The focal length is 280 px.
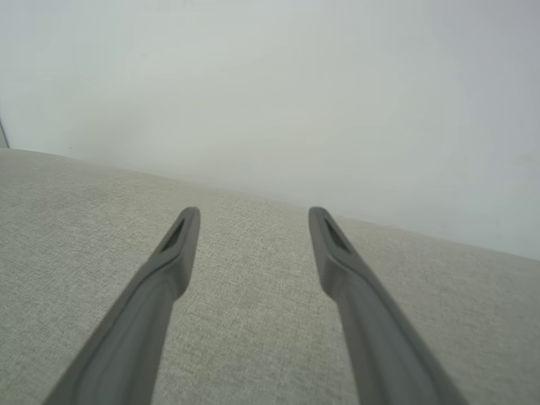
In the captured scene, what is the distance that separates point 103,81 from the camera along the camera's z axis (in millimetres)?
566

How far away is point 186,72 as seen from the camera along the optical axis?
0.500m

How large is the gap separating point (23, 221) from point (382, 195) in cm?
49.4

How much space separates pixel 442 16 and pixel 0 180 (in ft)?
2.038

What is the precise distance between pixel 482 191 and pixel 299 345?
0.423 meters

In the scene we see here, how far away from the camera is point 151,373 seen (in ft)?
0.214

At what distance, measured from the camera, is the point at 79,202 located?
0.945 ft

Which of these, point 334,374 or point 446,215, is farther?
point 446,215

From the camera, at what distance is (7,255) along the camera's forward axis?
20.1cm

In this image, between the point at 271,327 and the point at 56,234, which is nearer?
the point at 271,327

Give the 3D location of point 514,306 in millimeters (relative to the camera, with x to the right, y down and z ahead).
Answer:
(193, 82, 220)

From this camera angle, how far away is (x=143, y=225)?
259 millimetres

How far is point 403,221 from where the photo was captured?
488 mm

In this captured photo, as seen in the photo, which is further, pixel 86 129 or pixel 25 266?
pixel 86 129

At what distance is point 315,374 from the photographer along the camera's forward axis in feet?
0.494

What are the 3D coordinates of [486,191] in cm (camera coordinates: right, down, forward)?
(33.1, -1.7, 43.2)

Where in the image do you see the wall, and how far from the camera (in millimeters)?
[257,85], 472 millimeters

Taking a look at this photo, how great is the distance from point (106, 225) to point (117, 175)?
0.499ft
